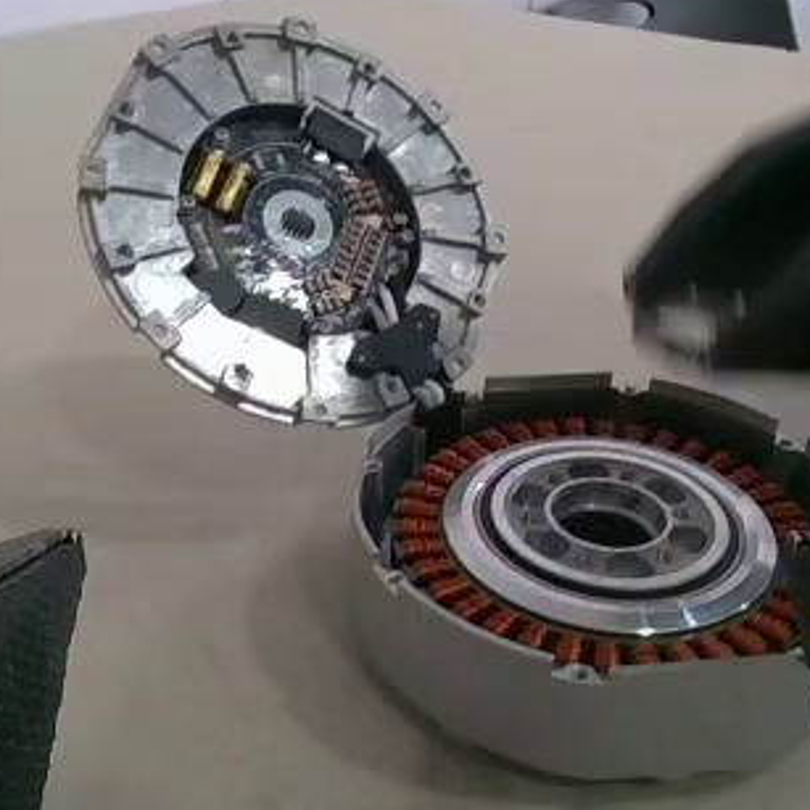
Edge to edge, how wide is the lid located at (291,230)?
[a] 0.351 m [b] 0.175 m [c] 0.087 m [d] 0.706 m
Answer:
c
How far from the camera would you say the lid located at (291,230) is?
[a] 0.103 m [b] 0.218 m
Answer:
b
